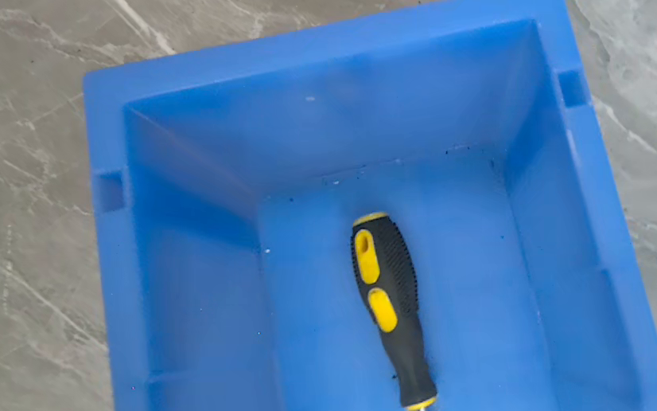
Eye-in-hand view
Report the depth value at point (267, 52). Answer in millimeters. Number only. 176
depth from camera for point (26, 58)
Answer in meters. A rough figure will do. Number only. 0.33
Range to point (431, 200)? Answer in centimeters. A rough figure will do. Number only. 27
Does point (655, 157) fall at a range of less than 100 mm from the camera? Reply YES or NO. NO.
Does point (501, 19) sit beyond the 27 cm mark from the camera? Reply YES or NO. NO.
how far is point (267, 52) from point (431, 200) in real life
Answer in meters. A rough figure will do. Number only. 0.12
